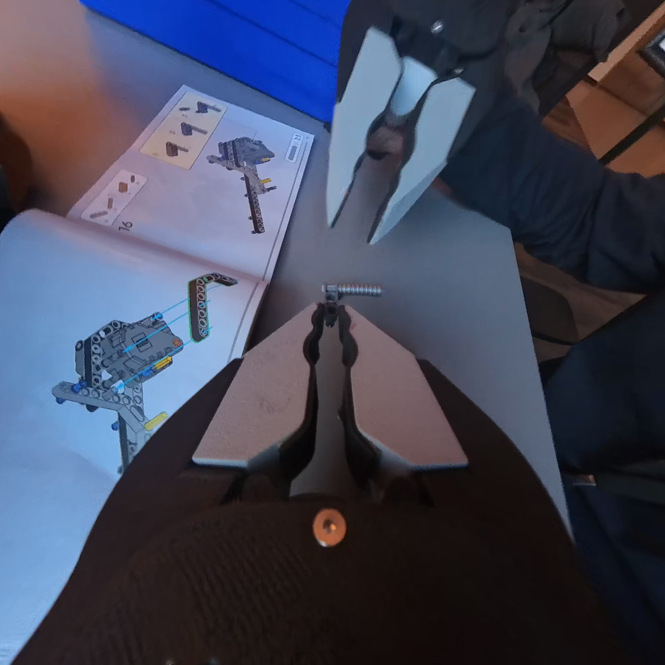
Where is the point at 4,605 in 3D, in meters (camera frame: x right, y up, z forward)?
(-0.122, -0.101, 0.104)

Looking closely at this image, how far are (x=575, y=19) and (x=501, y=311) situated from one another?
98.6 centimetres

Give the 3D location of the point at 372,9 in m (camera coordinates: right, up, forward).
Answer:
(0.021, 0.171, 0.148)

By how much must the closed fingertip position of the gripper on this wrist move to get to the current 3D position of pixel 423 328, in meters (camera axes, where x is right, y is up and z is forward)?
(0.074, -0.012, 0.074)

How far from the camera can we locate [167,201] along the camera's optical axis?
7.85 inches

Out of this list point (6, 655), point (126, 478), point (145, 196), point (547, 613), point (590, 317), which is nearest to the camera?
point (547, 613)

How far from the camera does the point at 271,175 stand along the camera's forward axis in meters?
0.244

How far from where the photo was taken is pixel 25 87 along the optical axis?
8.12 inches

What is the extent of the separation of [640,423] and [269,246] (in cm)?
33.3

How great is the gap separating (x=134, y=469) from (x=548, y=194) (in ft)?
1.291

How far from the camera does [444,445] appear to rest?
0.223ft

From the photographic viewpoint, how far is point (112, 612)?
0.041 meters

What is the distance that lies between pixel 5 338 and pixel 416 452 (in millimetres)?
185

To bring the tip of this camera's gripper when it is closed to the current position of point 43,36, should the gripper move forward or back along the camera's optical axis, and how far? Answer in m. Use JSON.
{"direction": "forward", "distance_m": 0.082}

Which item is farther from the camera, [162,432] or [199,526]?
[162,432]

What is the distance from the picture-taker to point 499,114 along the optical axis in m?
0.257

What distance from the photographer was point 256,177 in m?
0.238

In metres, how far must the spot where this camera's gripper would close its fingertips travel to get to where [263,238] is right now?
0.095

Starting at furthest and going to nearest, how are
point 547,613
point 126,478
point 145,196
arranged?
1. point 145,196
2. point 126,478
3. point 547,613

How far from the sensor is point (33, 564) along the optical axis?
11.0 cm

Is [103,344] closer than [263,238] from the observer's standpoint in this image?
Yes

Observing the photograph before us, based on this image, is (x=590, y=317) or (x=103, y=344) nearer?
(x=103, y=344)

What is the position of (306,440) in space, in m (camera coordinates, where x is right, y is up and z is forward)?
(-0.007, -0.028, 0.072)

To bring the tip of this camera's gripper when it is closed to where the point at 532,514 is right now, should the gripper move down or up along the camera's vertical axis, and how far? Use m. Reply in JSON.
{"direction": "down", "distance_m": 0.051}

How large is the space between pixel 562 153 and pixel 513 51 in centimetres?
73.6

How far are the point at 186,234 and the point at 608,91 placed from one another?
604.7 centimetres

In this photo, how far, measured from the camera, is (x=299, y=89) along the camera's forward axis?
0.283 metres
